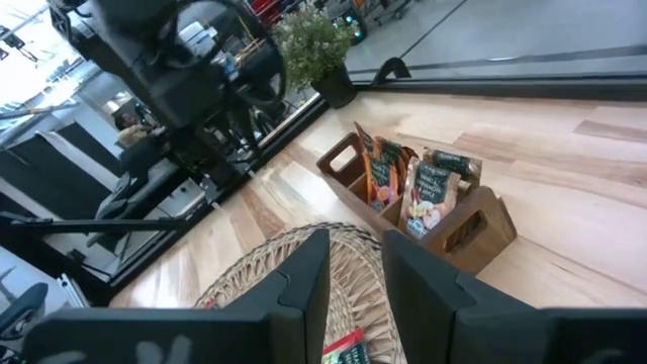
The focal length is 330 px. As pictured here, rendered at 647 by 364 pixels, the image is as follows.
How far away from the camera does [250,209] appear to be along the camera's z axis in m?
0.624

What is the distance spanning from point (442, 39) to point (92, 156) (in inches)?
158.70

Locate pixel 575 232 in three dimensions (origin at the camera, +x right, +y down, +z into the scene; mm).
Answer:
(188, 36, 244)

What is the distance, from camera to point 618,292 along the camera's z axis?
202mm

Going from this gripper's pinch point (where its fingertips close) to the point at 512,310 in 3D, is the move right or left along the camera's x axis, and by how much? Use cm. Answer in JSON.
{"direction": "right", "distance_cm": 2.2}

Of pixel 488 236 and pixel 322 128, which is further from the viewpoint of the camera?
pixel 322 128

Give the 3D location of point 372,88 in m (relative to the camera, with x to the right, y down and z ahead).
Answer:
(0.101, -0.202, 0.697)

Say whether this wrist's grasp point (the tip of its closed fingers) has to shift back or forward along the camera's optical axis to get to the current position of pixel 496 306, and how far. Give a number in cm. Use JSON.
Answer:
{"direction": "back", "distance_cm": 5.1}

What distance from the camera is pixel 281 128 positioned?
0.814 meters

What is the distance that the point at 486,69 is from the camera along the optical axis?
7.523ft

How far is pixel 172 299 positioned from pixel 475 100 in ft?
1.844

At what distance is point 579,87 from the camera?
13.10 inches

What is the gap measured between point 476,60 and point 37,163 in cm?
431.9

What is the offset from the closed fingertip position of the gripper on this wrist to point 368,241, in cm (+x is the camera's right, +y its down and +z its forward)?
(3.8, 4.5, 25.3)

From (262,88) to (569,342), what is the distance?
342 mm

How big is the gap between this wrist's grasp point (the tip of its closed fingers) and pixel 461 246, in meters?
0.174

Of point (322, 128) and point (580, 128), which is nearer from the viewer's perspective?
point (580, 128)

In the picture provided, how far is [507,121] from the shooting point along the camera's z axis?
1.251 feet

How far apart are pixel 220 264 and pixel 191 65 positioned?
34.5cm

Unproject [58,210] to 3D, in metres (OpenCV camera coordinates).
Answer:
(-2.772, 0.283, 3.380)

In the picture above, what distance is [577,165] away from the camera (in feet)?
0.932

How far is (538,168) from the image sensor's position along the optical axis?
1.007 feet

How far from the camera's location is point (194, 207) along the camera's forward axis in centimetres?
76.7

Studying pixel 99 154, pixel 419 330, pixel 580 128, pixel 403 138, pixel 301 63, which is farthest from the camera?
pixel 99 154

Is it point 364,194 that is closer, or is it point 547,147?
point 547,147

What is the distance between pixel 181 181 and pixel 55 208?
10.644 ft

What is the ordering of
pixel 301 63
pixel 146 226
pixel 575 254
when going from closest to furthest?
pixel 575 254 → pixel 301 63 → pixel 146 226
